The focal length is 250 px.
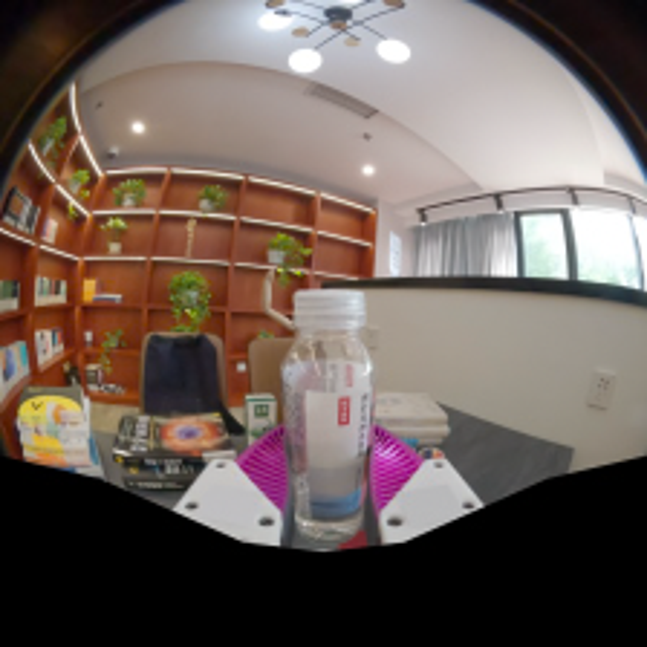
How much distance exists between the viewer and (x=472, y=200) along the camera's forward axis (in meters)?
2.18

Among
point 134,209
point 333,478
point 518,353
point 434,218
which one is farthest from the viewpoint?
point 434,218

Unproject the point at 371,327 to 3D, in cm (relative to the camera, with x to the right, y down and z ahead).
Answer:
(19.8, 2.5, 107.7)

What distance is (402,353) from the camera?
0.93 m

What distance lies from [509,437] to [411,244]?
3.06 meters

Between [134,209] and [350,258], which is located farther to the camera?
[350,258]

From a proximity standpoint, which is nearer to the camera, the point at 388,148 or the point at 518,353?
the point at 518,353

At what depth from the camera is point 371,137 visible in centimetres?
161.2

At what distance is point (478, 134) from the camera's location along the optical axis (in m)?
1.12

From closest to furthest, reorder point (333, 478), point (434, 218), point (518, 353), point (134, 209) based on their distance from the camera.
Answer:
point (333, 478) < point (518, 353) < point (134, 209) < point (434, 218)

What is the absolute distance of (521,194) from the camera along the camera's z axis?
1636 mm

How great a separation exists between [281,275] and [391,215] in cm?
166.7

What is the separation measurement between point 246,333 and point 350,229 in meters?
1.68

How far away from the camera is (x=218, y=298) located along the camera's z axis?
220.3 centimetres

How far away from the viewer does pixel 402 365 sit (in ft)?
3.06

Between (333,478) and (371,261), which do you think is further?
(371,261)

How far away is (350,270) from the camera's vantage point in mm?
2893

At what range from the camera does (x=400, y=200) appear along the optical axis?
2802 millimetres

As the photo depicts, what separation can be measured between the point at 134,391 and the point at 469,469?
8.467ft

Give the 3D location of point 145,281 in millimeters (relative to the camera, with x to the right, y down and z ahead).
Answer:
(-1589, -359, 1799)

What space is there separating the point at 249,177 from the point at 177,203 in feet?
2.46

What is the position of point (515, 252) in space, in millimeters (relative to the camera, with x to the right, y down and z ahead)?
(1898, -691, 1896)

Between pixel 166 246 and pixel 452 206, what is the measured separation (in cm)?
305.3
